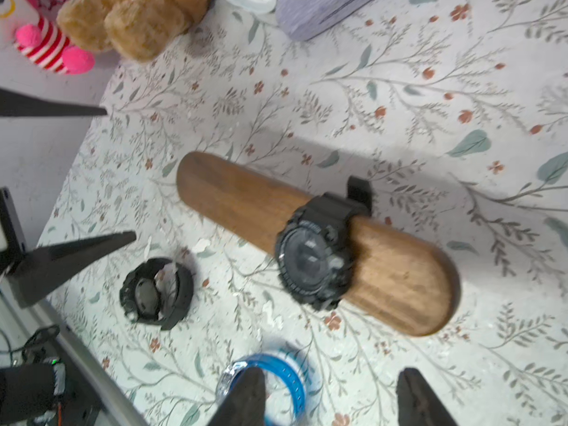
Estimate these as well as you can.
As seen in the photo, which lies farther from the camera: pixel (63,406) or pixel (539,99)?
pixel (63,406)
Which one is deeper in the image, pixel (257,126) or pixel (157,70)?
pixel (157,70)
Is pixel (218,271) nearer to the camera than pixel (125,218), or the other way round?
pixel (218,271)
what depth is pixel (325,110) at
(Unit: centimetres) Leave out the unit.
33.3
